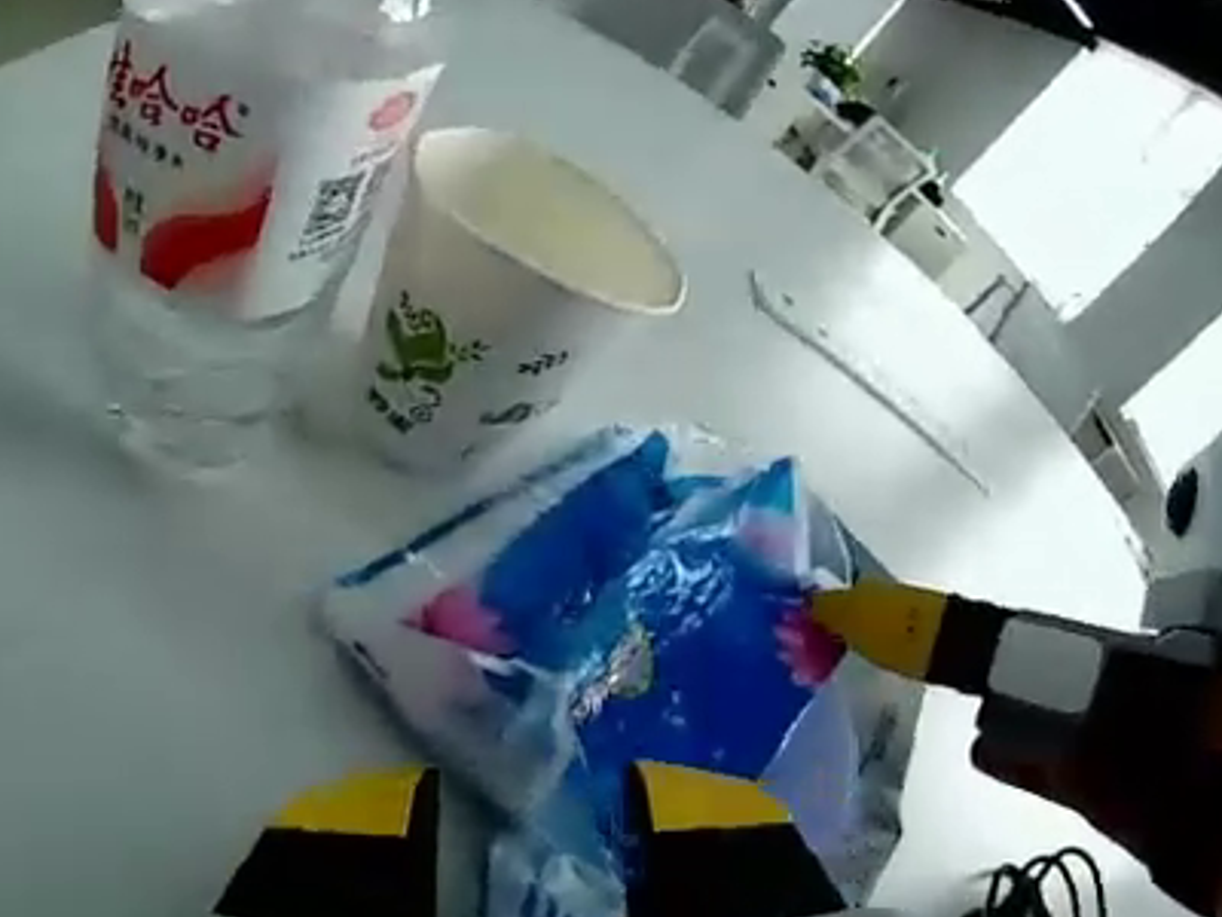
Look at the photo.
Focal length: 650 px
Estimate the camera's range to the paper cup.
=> 123 millimetres
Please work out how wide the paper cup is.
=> 56 millimetres
